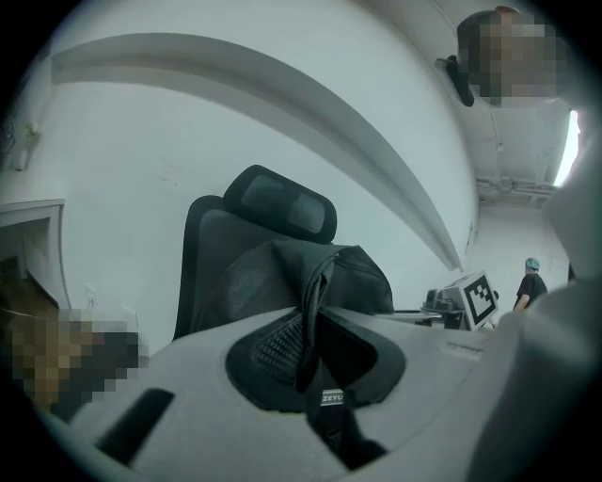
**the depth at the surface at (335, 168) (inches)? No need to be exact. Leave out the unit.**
23

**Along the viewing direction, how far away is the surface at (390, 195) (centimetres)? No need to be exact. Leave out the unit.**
77

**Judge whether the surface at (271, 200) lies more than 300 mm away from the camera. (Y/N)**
Y

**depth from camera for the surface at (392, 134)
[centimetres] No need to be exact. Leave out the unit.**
46

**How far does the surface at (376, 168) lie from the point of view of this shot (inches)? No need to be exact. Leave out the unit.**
27

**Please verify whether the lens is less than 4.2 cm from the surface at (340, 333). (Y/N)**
N

